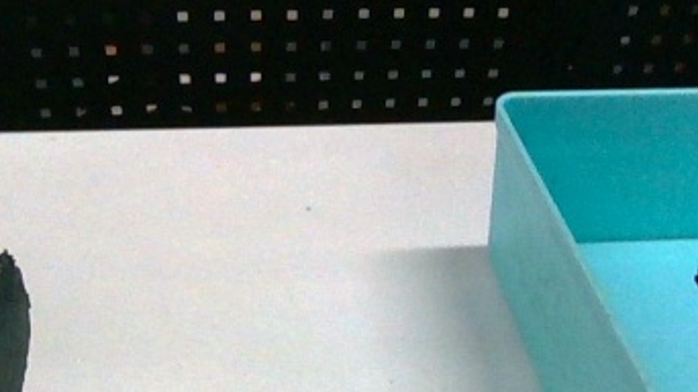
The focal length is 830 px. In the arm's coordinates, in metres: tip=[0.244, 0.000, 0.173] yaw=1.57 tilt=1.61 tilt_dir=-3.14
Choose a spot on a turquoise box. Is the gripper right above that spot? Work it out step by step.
Turquoise box: at (588, 288)
Where the gripper would land: below the picture
Offset right in the picture ≈ 0.107 m
Offset up in the picture ≈ 0.172 m
Picture right, in the arm's axes = (cos(yaw), sin(yaw)) = (cos(1.57), sin(1.57)) = (0.001, 1.000)
Picture up, in the arm's axes = (-sin(yaw), cos(yaw)) = (-1.000, 0.001)
Move = offset right * picture right + offset up * picture up = 0.107 * (0.001, 1.000) + 0.172 * (-1.000, 0.001) = (-0.172, 0.107) m
New position = tip + move = (0.244, 0.000) + (-0.172, 0.107) = (0.072, 0.107) m
Distance to move = sqrt((-0.172)^2 + 0.107^2) = 0.203 m
Lined up (within 0.02 m)? 0.203 >= 0.02, so no
